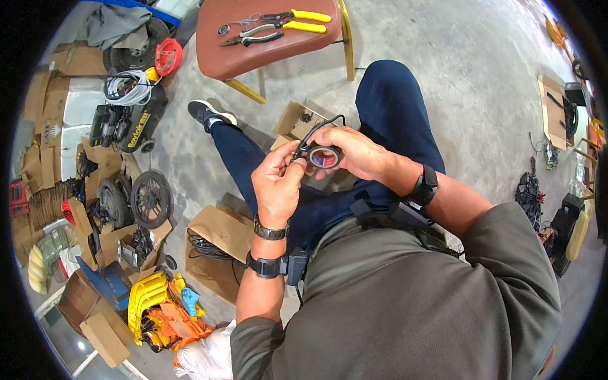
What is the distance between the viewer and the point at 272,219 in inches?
11.49

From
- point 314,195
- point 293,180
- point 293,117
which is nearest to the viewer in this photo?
point 293,180

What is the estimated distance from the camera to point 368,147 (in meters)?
0.267

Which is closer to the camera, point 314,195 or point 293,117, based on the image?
point 314,195

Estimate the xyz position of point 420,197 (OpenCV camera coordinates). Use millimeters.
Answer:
(180, 11, 268)

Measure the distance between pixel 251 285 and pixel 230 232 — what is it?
50.7cm

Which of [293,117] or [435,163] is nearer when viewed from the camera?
[435,163]

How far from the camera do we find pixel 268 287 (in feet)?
1.027

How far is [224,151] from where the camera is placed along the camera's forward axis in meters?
0.703

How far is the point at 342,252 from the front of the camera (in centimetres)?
30.1

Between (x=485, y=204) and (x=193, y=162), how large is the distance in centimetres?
124.2

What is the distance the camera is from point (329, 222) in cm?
41.7

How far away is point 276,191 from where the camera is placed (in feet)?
0.907

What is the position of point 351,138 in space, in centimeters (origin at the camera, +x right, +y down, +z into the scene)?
(6.6, -7.2, 26.3)

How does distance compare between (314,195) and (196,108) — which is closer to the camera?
(314,195)

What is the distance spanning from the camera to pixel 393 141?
1.139 ft

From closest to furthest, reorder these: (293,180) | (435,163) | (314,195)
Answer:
(293,180)
(435,163)
(314,195)

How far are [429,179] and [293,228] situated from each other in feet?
1.101

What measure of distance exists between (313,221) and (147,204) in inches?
49.15

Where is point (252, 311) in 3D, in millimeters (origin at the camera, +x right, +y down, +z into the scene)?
(-94, 218, 298)

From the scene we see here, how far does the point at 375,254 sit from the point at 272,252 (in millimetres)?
162

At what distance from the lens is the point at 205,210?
0.787m

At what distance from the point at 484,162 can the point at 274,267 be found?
100.3cm
